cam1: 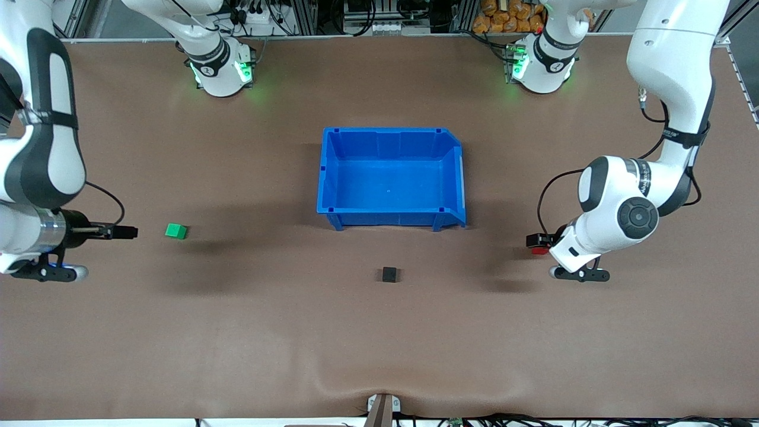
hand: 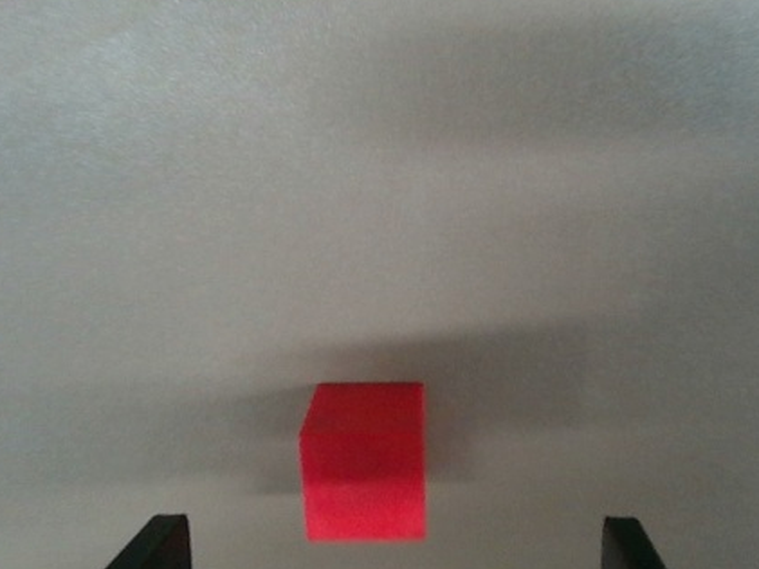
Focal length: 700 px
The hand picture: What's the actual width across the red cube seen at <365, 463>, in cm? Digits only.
3.4

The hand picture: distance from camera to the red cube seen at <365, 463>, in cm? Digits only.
18.8

